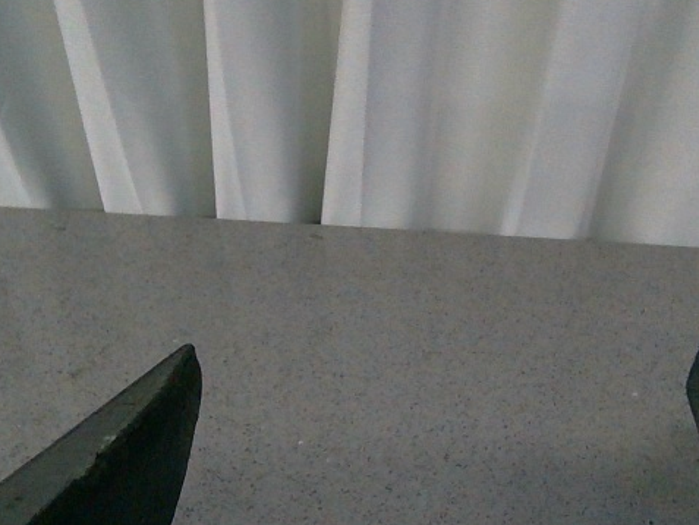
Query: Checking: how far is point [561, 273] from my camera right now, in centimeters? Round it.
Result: 59 centimeters or so.
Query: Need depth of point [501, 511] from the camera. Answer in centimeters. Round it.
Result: About 36 centimeters.
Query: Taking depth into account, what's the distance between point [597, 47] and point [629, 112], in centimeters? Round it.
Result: It's about 9 centimeters.
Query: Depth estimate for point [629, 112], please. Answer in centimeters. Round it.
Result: Maybe 57 centimeters.
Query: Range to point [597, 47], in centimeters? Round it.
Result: Maybe 52 centimeters.
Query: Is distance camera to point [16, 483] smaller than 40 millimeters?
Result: no
